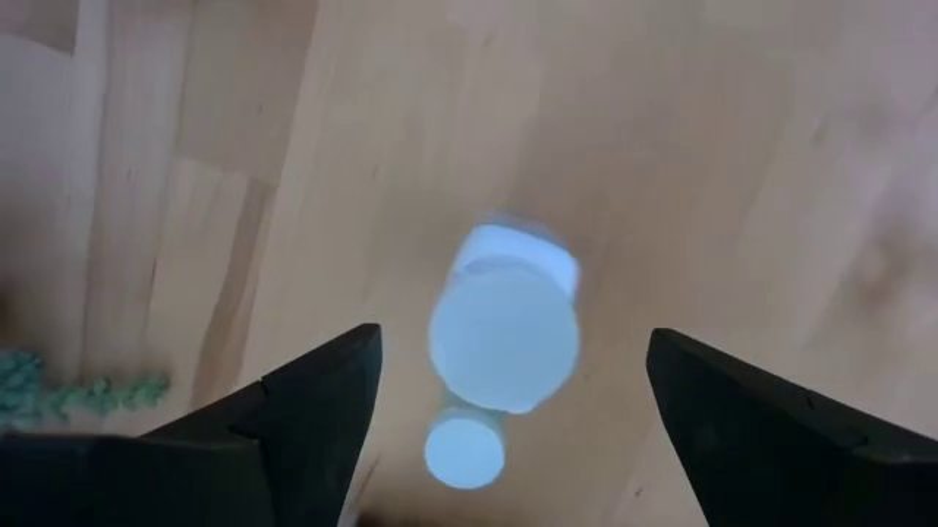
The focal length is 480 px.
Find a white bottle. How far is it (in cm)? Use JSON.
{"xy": [503, 321], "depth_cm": 11.8}
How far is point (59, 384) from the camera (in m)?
0.226
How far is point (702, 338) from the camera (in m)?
0.206
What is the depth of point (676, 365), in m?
0.093
